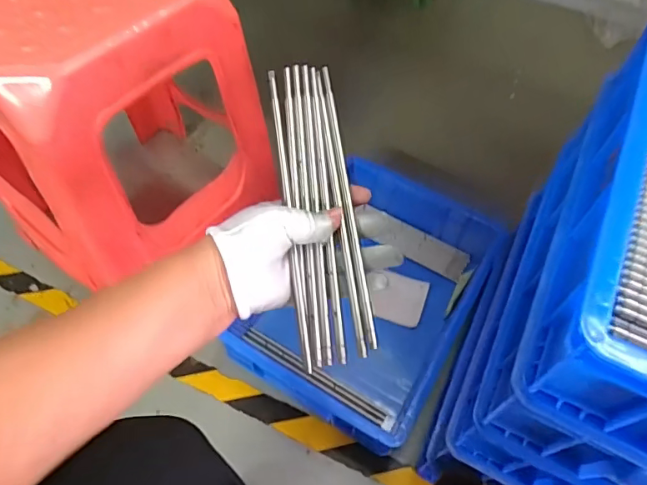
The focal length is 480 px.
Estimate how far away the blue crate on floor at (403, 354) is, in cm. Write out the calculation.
Edge pixels: (441, 194), (306, 409)
Actual size ≈ 41.6 cm
Size in pixels = √((441 − 306)² + (409 − 194)²) = 254 px
Distance from the camera = focal length × actual size ÷ size in pixels = 480 × 41.6 ÷ 254 = 78.6 cm
